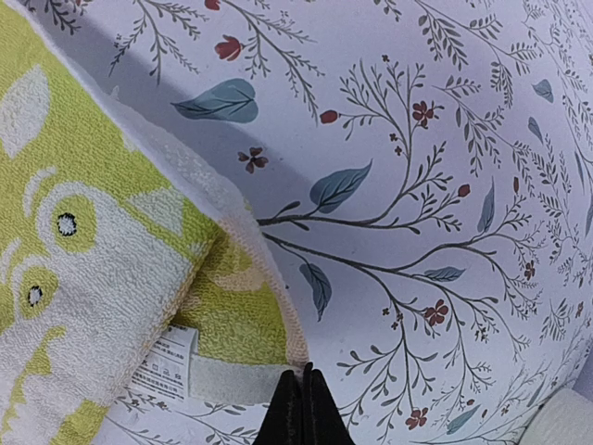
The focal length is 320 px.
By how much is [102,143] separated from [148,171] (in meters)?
0.024

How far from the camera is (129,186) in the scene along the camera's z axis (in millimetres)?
106

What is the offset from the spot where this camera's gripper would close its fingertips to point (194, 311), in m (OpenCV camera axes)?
(-0.042, -0.017, 0.022)

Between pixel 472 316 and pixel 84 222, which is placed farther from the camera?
pixel 472 316

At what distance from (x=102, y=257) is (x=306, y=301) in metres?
0.087

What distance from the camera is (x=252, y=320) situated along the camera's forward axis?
0.118 meters

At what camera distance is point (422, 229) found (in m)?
0.149

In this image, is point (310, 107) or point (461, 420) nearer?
point (310, 107)

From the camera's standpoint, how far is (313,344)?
139 mm

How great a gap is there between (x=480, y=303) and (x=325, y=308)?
0.338ft

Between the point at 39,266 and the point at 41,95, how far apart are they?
2.81 inches

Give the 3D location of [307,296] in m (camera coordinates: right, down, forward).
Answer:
(0.004, 0.033, 0.136)

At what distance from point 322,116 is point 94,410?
16.8cm

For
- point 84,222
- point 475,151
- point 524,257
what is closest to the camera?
point 84,222

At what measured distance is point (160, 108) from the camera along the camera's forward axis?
0.113 metres

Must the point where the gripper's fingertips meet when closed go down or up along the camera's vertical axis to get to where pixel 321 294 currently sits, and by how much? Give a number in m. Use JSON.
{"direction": "up", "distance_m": 0.020}

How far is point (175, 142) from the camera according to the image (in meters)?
0.113

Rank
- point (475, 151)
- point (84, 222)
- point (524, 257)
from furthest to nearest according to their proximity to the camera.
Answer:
point (524, 257)
point (475, 151)
point (84, 222)

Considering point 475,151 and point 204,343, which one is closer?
point 204,343

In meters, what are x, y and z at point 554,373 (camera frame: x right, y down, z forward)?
(0.253, 0.150, 0.214)

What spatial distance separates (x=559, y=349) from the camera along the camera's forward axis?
209 mm

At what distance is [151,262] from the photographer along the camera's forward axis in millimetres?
106

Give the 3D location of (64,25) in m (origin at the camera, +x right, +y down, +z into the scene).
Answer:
(-0.104, -0.087, 0.095)

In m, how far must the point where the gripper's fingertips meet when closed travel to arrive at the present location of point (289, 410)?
0.025

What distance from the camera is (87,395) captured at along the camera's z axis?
0.102 m

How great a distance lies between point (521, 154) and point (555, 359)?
0.205 metres

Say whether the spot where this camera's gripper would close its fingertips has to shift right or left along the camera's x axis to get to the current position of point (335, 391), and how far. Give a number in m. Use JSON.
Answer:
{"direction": "right", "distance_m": 0.018}
